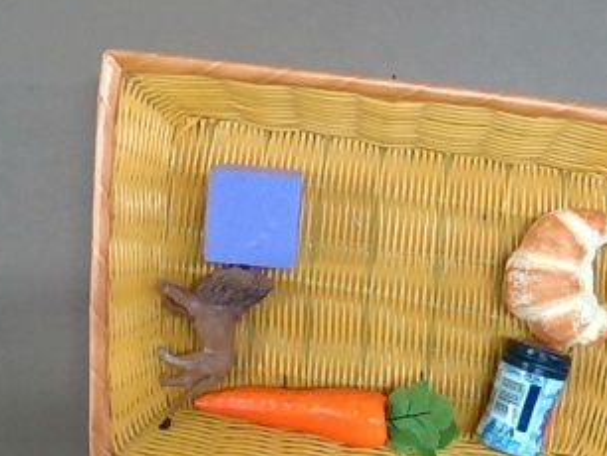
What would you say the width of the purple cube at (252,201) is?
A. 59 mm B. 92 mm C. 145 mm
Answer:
A
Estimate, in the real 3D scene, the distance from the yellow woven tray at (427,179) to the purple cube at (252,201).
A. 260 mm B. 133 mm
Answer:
B
